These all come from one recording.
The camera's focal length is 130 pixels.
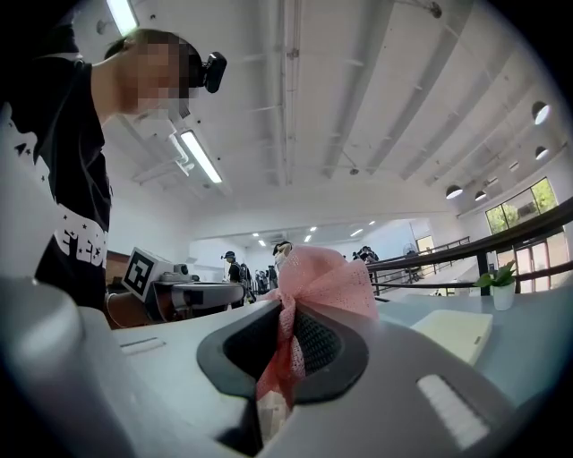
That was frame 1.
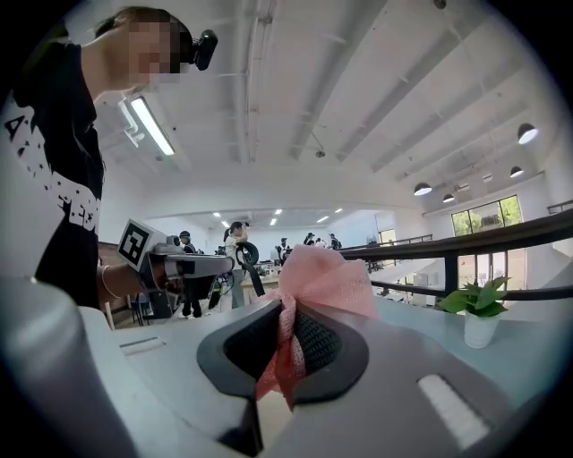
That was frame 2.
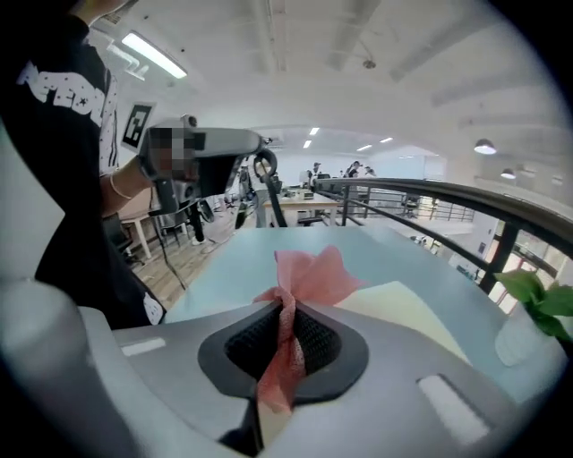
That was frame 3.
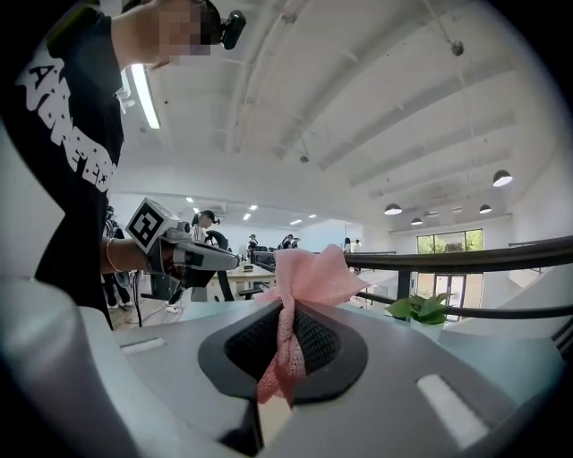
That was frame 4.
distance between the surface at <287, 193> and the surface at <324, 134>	6.0 feet.
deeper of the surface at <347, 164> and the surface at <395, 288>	The surface at <395, 288>.
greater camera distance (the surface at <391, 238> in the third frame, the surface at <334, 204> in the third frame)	The surface at <334, 204> in the third frame.
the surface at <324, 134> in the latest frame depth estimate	9.3 feet.
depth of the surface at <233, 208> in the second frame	10.1 feet.
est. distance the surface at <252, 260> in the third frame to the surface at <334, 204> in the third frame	4.0 feet.
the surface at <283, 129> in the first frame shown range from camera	6.8 feet.
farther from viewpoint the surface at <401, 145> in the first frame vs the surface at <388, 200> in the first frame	The surface at <388, 200> in the first frame.
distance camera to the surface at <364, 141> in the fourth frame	8.9 feet.
